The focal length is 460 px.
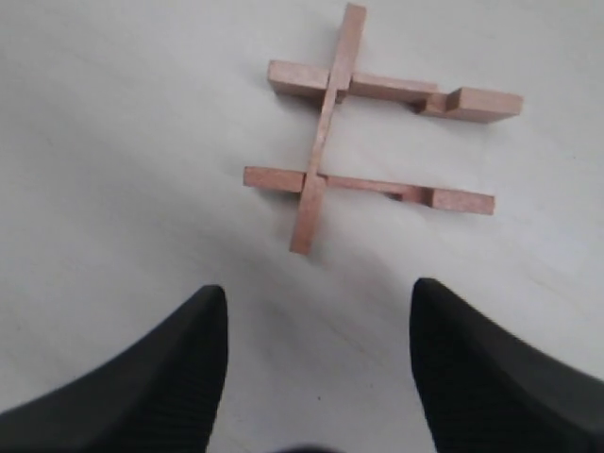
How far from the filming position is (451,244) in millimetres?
162

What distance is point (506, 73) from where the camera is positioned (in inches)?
6.29

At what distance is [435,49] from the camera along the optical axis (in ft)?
0.524

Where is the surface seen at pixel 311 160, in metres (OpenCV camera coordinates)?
(0.003, -0.014, 0.140)

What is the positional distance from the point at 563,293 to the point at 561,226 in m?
0.023

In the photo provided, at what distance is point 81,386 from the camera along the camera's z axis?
71mm

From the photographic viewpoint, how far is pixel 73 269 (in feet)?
0.543

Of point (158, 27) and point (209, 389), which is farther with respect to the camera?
point (158, 27)

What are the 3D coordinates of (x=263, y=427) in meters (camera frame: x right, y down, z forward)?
(-0.013, 0.078, 0.167)

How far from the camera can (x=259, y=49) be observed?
161mm

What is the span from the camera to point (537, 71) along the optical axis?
0.159m

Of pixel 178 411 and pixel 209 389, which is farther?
pixel 209 389

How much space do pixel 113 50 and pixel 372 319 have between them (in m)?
0.130

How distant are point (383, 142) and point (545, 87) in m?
0.057

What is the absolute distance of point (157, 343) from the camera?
8.6 centimetres

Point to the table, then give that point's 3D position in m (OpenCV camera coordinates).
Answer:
(113,142), at (-0.065, -0.023, 0.163)

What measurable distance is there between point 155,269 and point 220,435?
2.51 inches

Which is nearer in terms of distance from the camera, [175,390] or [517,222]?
[175,390]

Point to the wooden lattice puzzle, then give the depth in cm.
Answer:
[323,133], 14.0 cm
